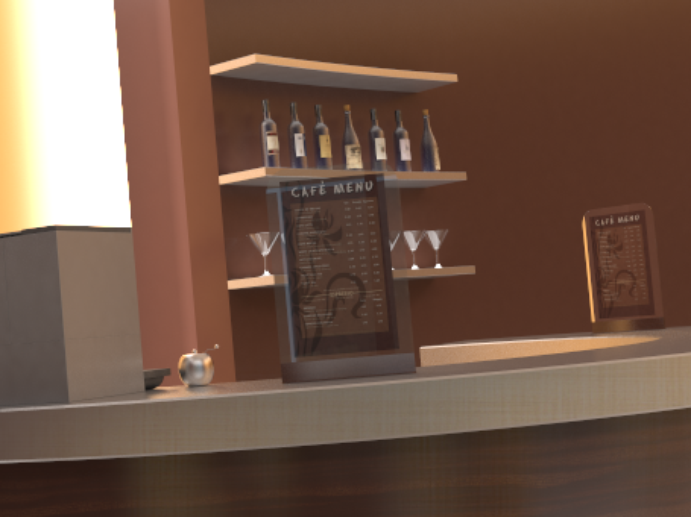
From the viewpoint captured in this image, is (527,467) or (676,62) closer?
(527,467)

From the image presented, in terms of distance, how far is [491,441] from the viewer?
8.00ft

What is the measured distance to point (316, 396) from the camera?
7.70 feet

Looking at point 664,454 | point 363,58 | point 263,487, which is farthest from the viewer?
point 363,58

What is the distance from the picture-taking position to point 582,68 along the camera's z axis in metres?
6.99

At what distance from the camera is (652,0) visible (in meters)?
7.27

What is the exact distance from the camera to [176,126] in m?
6.44

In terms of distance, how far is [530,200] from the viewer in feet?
22.0

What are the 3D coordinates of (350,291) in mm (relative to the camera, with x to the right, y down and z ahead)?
(7, 65, 2614)

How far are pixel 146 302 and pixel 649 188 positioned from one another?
267 centimetres

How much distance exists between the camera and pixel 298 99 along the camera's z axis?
19.0 ft

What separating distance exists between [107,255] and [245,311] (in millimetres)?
2752

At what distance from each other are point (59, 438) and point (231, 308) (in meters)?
2.95

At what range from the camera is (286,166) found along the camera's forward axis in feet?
18.6

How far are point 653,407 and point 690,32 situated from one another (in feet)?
17.2

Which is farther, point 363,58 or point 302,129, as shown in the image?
point 363,58

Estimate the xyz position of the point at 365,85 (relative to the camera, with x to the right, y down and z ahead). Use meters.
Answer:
(0.08, -0.77, 5.99)

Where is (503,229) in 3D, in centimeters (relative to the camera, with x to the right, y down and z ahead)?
(75, -14, 659)

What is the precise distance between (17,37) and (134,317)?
10.3 feet

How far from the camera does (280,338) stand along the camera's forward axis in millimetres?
2599

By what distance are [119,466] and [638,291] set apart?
2.49 m

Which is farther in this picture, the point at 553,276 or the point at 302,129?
the point at 553,276

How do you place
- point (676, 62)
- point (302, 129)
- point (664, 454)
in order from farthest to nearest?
point (676, 62), point (302, 129), point (664, 454)
